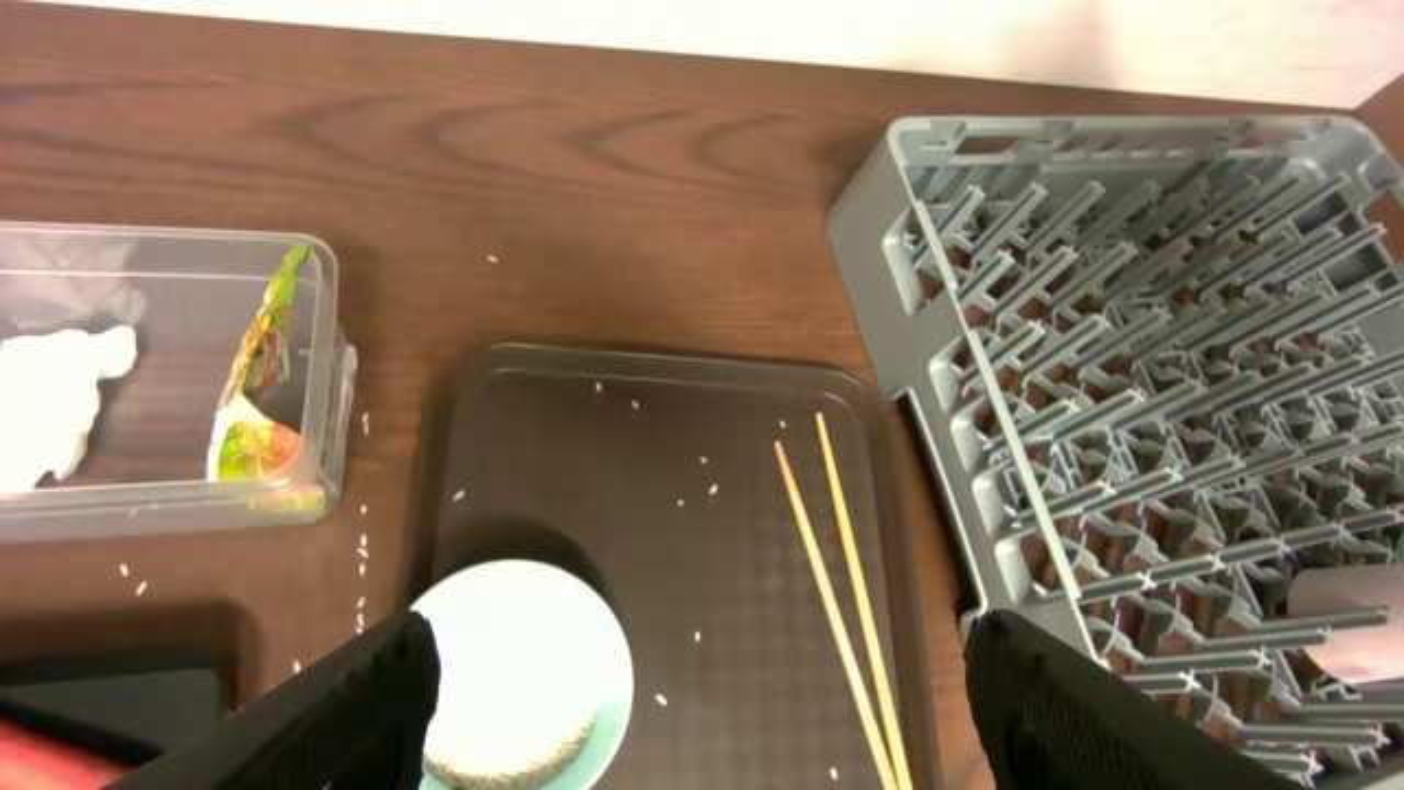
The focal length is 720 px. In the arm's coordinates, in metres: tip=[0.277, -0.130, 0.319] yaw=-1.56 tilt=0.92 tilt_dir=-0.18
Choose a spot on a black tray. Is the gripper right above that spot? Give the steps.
Black tray: at (582, 429)
Spot straight below the gripper: (555, 709)
Offset right in the image ~ 0.002 m
Offset up in the image ~ 0.161 m
Image right, in the arm's axes = (cos(yaw), sin(yaw)) = (cos(-1.56), sin(-1.56)) = (0.011, -1.000)
Image up, in the arm's axes = (-sin(yaw), cos(yaw)) = (1.000, 0.011)
Move = offset right * image right + offset up * image up = 0.002 * (0.011, -1.000) + 0.161 * (1.000, 0.011) = (0.161, 0.000) m
Target = tip + move = (0.277, -0.130) + (0.161, 0.000) = (0.438, -0.130) m
Length of the move = sqrt(0.161**2 + 0.000**2) = 0.161 m
Lined up (within 0.02 m)? 0.161 >= 0.02, so no
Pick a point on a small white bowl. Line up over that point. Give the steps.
Small white bowl: at (523, 591)
Spot straight below the gripper: (555, 709)
Offset right in the image ~ -0.023 m
Offset up in the image ~ 0.055 m
Image right, in the arm's axes = (cos(yaw), sin(yaw)) = (cos(-1.56), sin(-1.56)) = (0.011, -1.000)
Image up, in the arm's axes = (-sin(yaw), cos(yaw)) = (1.000, 0.011)
Move = offset right * image right + offset up * image up = -0.023 * (0.011, -1.000) + 0.055 * (1.000, 0.011) = (0.055, 0.024) m
Target = tip + move = (0.277, -0.130) + (0.055, 0.024) = (0.332, -0.106) m
Length of the move = sqrt(0.055**2 + 0.024**2) = 0.060 m
Lined up before moving (within 0.02 m)? 0.060 >= 0.02, so no
